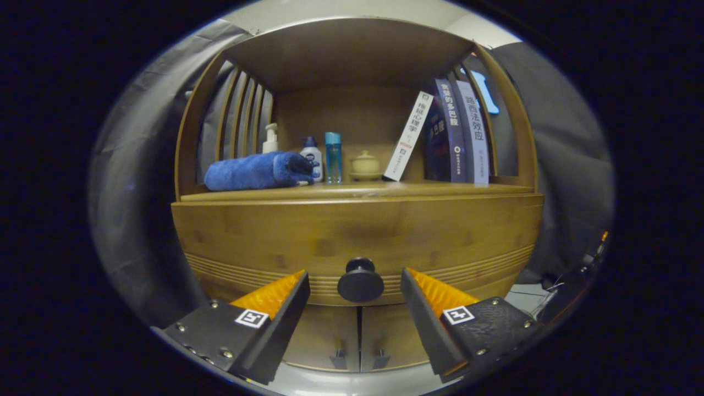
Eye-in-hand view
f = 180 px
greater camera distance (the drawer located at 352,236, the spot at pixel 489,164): the spot at pixel 489,164
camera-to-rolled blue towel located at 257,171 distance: 8.8 inches
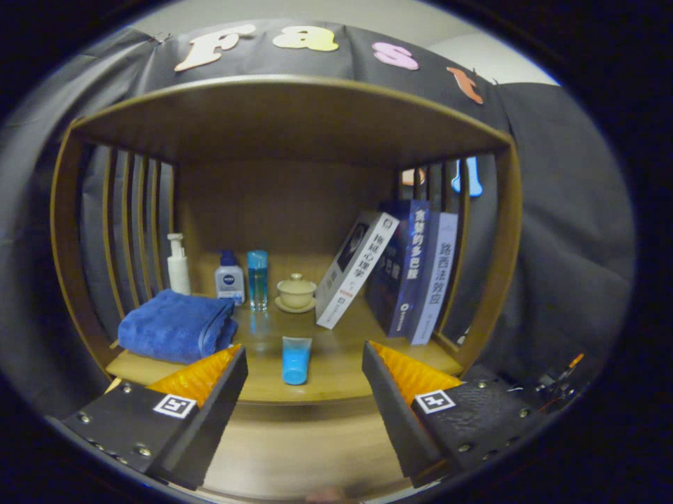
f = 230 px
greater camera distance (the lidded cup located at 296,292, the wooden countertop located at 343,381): the lidded cup
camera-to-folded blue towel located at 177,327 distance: 9.4 inches
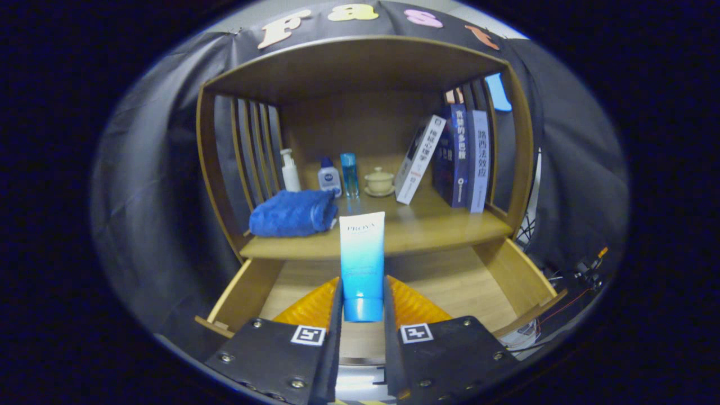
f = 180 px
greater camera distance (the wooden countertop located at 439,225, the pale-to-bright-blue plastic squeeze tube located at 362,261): the wooden countertop
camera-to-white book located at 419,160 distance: 15.3 inches
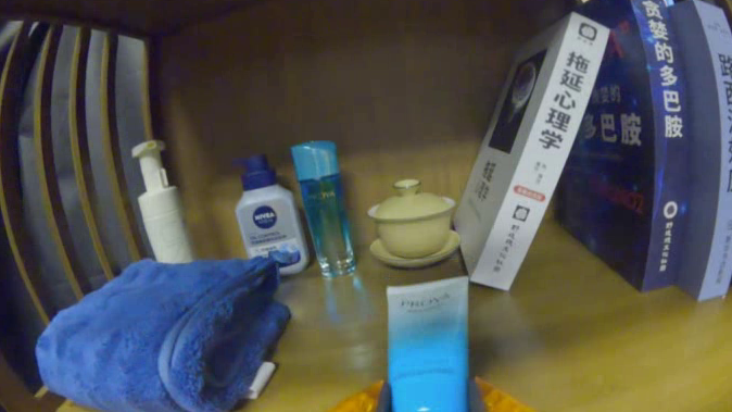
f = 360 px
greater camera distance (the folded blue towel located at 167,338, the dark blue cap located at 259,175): the dark blue cap
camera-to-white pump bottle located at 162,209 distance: 12.1 inches
